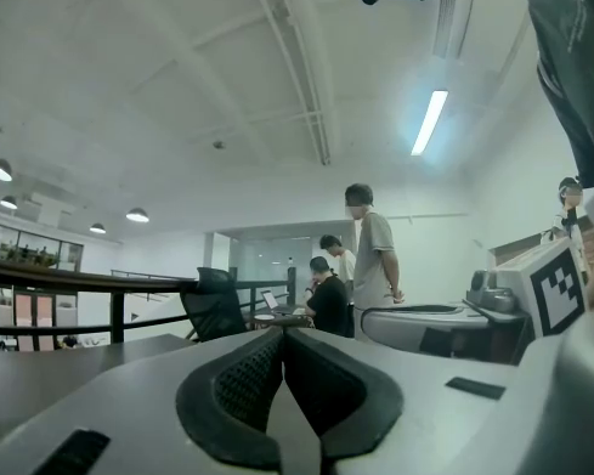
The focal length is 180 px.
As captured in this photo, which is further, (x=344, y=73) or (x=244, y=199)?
(x=244, y=199)

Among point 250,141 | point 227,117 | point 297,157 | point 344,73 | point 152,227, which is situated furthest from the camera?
point 152,227

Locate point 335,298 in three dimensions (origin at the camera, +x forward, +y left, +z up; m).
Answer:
(1.544, -0.342, -0.528)

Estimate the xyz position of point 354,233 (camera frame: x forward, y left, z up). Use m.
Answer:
(3.503, -1.109, 0.071)

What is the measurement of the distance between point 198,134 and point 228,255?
131.07 inches

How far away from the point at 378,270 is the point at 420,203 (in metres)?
2.720

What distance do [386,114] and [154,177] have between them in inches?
208.56

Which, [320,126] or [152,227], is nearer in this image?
[320,126]

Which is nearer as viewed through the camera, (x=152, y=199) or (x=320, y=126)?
(x=320, y=126)

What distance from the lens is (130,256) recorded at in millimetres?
4572

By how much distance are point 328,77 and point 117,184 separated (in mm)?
5418

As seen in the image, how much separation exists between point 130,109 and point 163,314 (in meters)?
3.342

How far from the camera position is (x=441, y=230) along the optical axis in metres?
2.955

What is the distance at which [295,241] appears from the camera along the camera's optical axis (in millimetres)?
4887

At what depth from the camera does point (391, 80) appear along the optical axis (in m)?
1.853

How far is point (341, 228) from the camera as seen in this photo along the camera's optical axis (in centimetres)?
397.3

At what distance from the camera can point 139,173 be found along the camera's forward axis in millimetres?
3506

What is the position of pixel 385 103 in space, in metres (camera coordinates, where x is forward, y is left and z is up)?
(2.240, -1.337, 1.961)

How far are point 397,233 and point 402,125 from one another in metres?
1.866

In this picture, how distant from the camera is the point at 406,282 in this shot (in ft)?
9.684

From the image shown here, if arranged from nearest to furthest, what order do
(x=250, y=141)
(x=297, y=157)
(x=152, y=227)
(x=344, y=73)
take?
(x=344, y=73) < (x=250, y=141) < (x=297, y=157) < (x=152, y=227)

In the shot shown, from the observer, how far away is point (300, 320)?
51.23 inches

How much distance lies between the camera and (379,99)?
7.136 feet
